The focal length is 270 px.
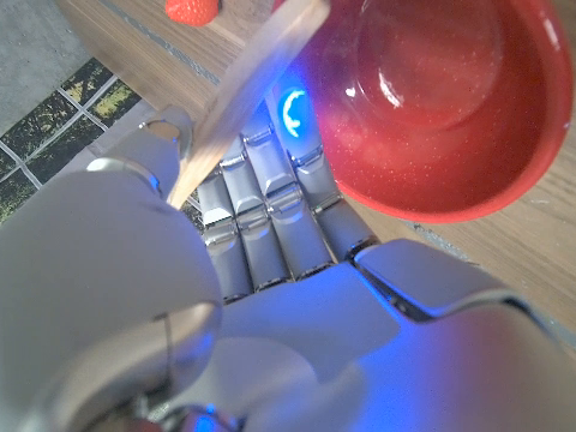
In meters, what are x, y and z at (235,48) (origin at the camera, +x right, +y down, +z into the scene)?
(-0.057, -0.165, 0.288)

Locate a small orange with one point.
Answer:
(192,10)

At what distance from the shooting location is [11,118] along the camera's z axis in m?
0.656

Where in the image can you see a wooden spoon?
(247, 84)

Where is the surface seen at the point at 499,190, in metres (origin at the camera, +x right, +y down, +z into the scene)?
(0.106, -0.012, 0.147)

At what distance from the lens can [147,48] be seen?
0.440 m

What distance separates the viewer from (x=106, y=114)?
2.215ft

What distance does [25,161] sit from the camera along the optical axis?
0.624 m

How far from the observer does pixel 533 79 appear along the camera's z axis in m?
0.119

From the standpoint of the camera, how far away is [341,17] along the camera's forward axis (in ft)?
0.596

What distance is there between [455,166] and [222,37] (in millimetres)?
255

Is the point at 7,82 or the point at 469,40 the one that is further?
the point at 7,82

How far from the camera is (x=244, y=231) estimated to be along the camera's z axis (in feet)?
0.391

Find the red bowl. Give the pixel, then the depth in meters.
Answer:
(439, 108), 0.190 meters

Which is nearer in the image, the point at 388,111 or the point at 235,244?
the point at 235,244

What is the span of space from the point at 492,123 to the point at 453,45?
0.046m

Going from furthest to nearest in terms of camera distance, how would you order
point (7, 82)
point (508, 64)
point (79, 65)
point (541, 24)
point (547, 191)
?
point (79, 65)
point (7, 82)
point (547, 191)
point (508, 64)
point (541, 24)

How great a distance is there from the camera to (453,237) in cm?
27.0

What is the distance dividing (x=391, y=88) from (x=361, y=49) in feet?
0.108

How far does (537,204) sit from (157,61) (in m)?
0.520
